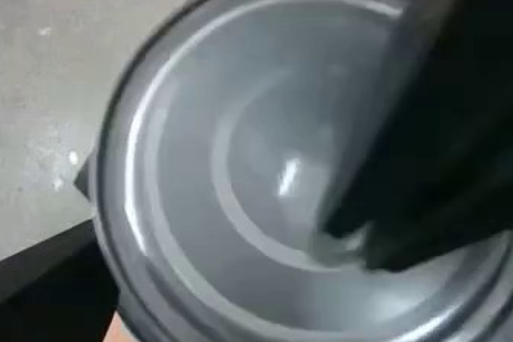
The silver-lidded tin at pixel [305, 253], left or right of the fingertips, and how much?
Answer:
4 mm to the left
